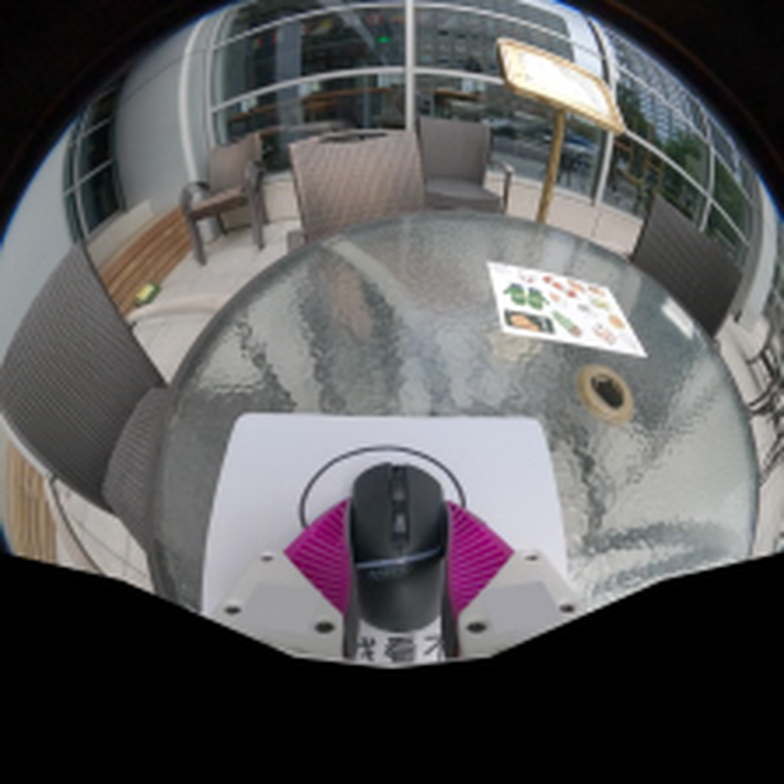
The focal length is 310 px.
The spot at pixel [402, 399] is 0mm above the work surface.
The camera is 217mm above the work surface.
